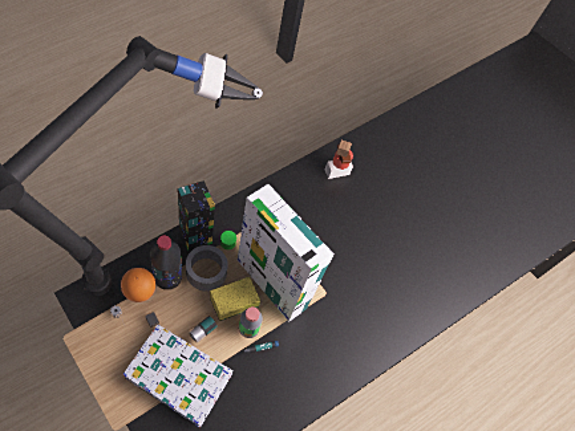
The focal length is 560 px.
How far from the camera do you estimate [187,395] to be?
1192 millimetres

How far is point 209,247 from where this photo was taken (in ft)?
4.46

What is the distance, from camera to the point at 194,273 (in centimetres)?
132.0

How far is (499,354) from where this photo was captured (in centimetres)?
230.3

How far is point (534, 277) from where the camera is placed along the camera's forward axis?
2.50 m

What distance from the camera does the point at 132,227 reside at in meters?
2.34

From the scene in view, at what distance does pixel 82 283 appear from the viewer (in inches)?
50.35

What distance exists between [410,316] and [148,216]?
134.4 cm

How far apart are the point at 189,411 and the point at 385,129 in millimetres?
970

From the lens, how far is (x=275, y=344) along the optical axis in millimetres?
1300

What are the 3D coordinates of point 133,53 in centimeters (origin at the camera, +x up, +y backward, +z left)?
(34.2, -115.5, 32.4)

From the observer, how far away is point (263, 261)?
1.27 meters

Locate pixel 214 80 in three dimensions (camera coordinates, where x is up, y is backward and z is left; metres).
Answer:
(0.307, -1.270, 0.167)

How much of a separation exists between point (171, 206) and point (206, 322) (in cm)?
122.3

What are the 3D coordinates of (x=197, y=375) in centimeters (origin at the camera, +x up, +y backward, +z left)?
(-35.5, -121.7, 19.9)

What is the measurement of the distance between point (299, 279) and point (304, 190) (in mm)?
429

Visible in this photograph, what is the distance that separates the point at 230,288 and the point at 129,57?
0.57 m
